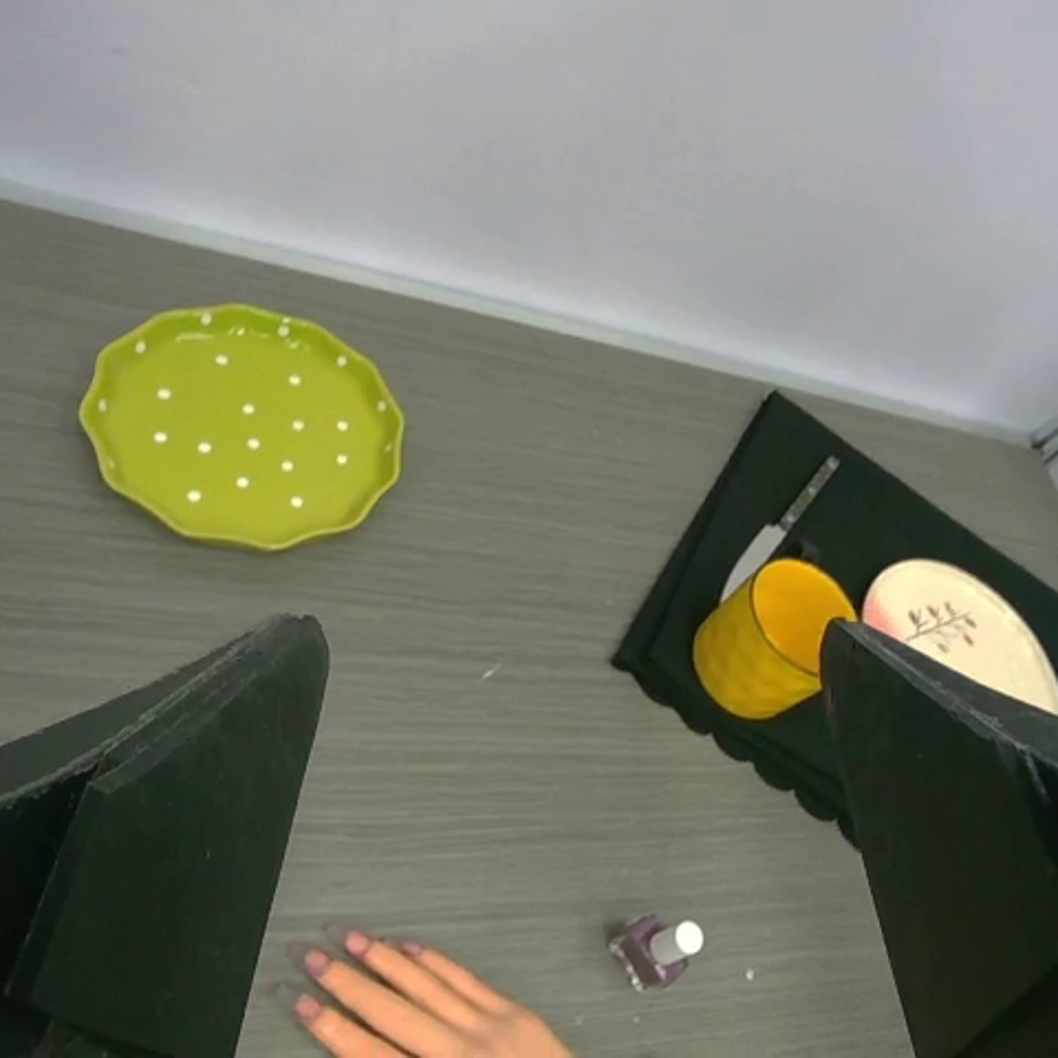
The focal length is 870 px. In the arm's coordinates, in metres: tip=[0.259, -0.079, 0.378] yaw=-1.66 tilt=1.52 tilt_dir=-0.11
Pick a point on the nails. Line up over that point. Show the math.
Nails: at (320, 964)
Spot straight below the gripper: (283, 982)
Error right in the picture ≈ 0.015 m
Error up in the picture ≈ 0.008 m
Picture right, in the arm's axes = (cos(yaw), sin(yaw)) = (cos(-1.66), sin(-1.66)) = (-0.089, -0.996)
Picture up, in the arm's axes = (-sin(yaw), cos(yaw)) = (0.996, -0.089)
Move = error right × picture right + error up × picture up = 0.015 × (-0.089, -0.996) + 0.008 × (0.996, -0.089) = (0.007, -0.016) m
Target = tip + move = (0.259, -0.079) + (0.007, -0.016) = (0.266, -0.095) m
Distance to move = √(0.007² + (-0.016)²) = 0.017 m
Lined up before the move (within 0.02 m)? 0.017 < 0.02, so yes
